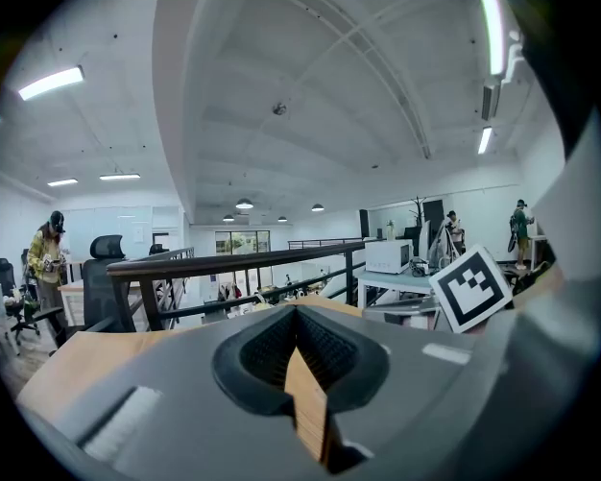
> So how far away from us is the point at x=212, y=247 in this picture?
Estimated at 19.9 feet.
> Do you have the dark railing in sight?
Yes.
> Next, the distance between the point at x=361, y=117 and the point at x=396, y=258.
It's about 11.1 feet.
